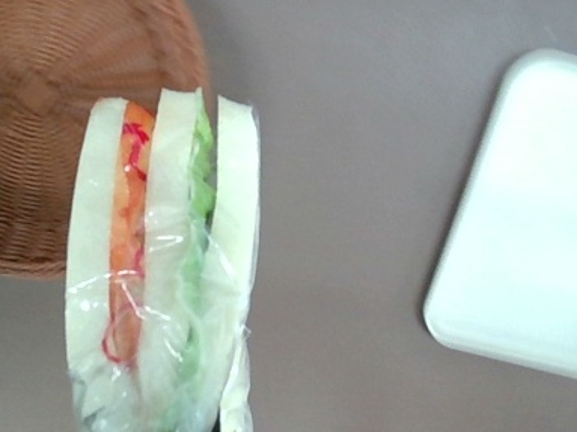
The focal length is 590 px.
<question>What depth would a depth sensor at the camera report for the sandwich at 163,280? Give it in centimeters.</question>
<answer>13.3</answer>
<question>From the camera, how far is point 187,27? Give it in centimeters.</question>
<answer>42.2</answer>
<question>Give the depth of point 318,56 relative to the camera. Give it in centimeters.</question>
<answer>48.8</answer>
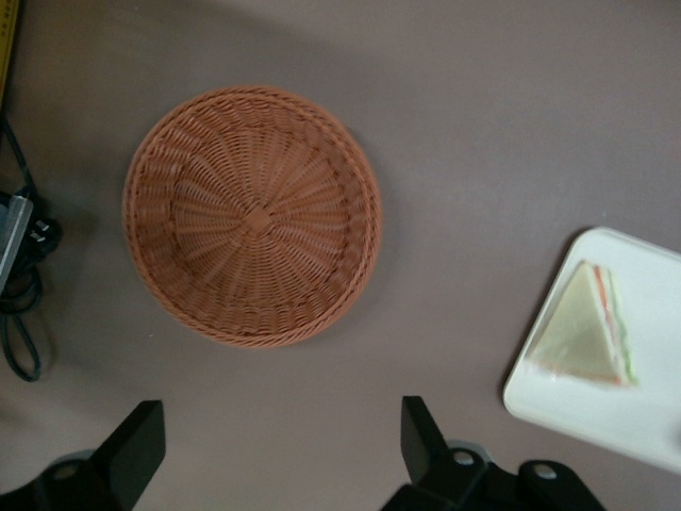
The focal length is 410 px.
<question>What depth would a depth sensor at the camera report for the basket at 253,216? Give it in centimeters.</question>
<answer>51.1</answer>
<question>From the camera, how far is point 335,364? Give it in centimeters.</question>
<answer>55.5</answer>
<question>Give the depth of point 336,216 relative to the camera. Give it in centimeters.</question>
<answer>50.4</answer>
